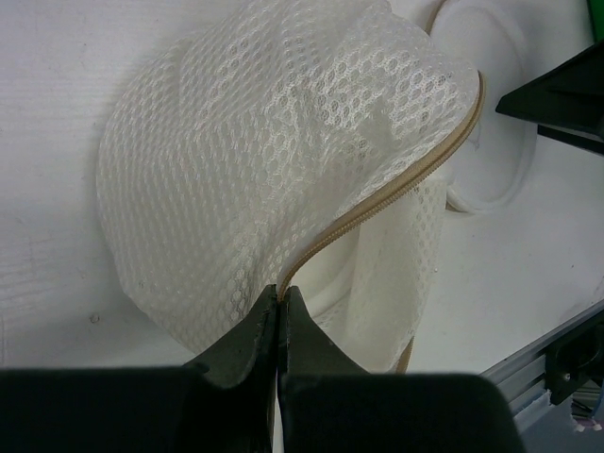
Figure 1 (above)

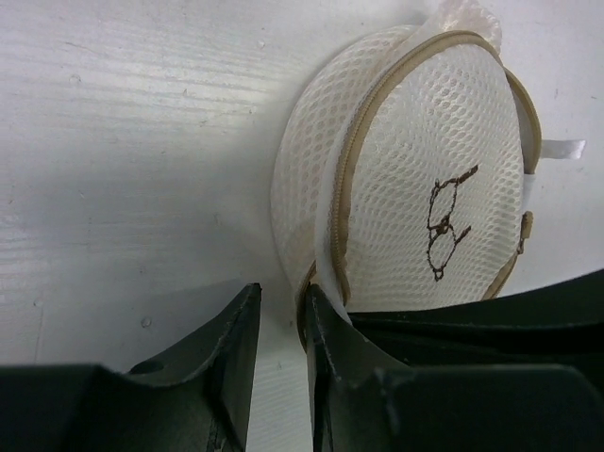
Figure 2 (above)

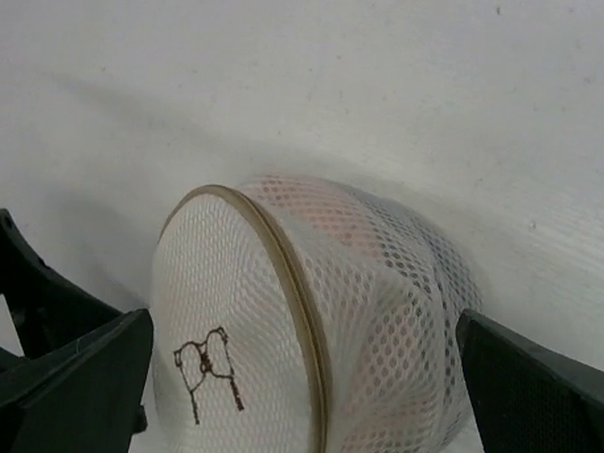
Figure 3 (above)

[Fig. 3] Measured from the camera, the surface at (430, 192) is 31 cm away.
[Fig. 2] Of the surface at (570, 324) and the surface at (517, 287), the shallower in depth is the surface at (570, 324).
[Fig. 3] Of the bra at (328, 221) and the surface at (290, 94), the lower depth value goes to the bra at (328, 221).
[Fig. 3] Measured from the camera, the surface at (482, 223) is 29 cm away.
